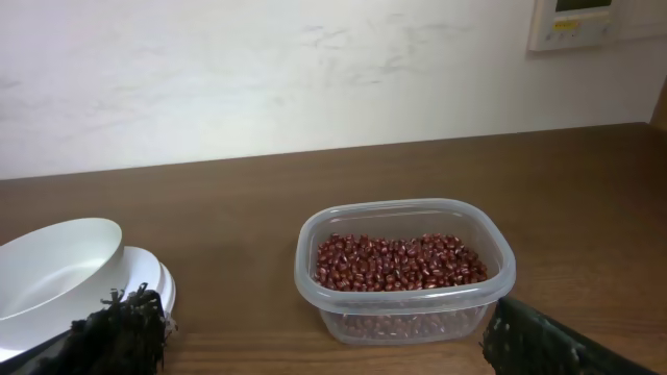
The point at column 478, row 273 sits 26.6 cm from the camera.
The depth of the point at column 429, row 297 is 21.5 cm.
In camera coordinates, the point at column 459, row 175 has a depth of 49.7 cm.
The point at column 461, row 30 has a depth from the camera of 53.1 cm.
From the lens, the point at column 279, row 96 is about 58.0 cm away.
Depth comparison of the point at column 188, row 358 and the point at column 516, row 27: the farther is the point at column 516, row 27.
